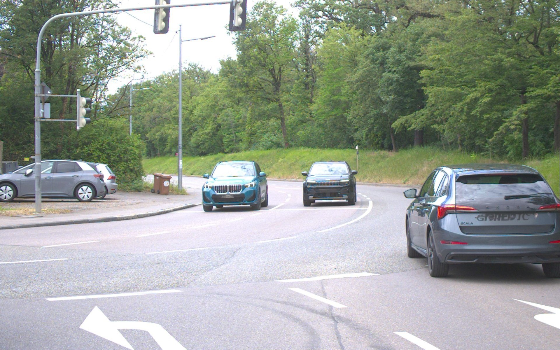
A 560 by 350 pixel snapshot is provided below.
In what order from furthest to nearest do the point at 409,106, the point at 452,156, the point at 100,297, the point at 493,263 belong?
the point at 409,106, the point at 452,156, the point at 493,263, the point at 100,297

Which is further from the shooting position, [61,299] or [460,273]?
[460,273]

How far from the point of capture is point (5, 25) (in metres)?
47.0

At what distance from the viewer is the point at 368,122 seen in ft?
247

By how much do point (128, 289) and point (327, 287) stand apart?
2.32m

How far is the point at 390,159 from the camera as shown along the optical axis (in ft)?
227

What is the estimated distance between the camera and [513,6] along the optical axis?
4548 centimetres

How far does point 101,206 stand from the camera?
1292 inches

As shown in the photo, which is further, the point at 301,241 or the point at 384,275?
the point at 301,241

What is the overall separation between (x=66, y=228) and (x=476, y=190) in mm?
13408

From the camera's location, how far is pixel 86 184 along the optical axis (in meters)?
36.1

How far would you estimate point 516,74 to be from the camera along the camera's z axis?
4473 cm

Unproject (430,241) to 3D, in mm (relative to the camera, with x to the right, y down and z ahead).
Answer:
(2072, 950, 13562)

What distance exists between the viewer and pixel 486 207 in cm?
1166

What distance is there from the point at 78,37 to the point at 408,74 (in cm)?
2516

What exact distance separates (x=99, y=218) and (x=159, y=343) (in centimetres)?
1884

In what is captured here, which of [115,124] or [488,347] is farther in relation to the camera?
[115,124]

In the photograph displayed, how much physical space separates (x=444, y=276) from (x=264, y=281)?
2223 mm

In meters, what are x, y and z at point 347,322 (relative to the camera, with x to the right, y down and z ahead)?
(0.63, 1.37, 9.13)

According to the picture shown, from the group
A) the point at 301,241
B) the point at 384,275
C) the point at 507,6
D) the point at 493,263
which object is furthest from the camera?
the point at 507,6

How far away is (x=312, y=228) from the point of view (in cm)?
2264

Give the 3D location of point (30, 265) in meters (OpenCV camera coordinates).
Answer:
(-3.51, 1.32, 14.17)

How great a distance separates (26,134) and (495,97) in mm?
22001
